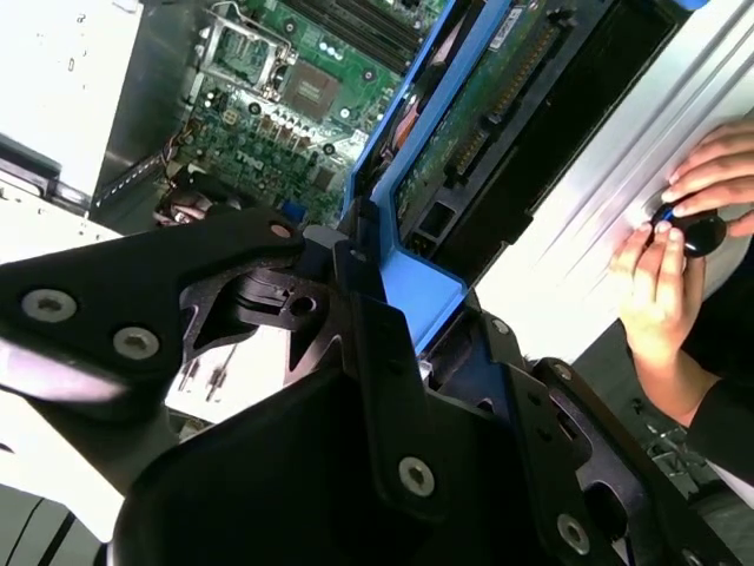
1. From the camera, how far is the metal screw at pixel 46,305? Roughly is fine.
roughly 7 cm
